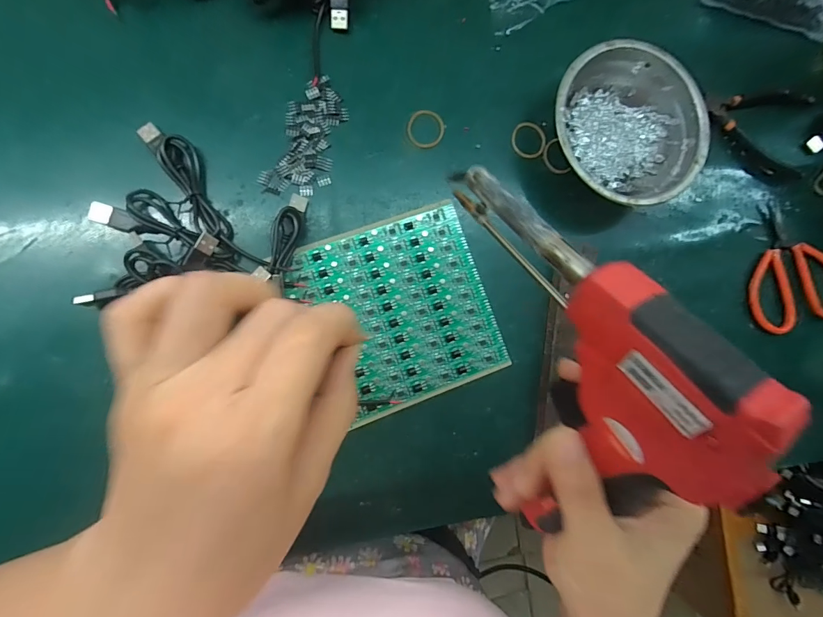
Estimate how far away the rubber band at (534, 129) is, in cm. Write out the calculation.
Endpoints: (528, 121), (528, 159)
True span: about 3.2 cm
Apparent span = 159 - 121 = 38 px
Focal length: about 400 px
Depth = focal length * true span / apparent span = 400 * 3.2 / 38 = 33.7 cm
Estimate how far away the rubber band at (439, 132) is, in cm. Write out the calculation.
Endpoints: (406, 129), (445, 129)
True span: about 3.2 cm
Apparent span = 445 - 406 = 39 px
Depth = focal length * true span / apparent span = 400 * 3.2 / 39 = 32.8 cm
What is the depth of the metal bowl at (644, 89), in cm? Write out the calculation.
Endpoints: (632, 38), (632, 207)
True span: about 13.7 cm
Apparent span = 207 - 38 = 169 px
Depth = focal length * true span / apparent span = 400 * 13.7 / 169 = 32.4 cm
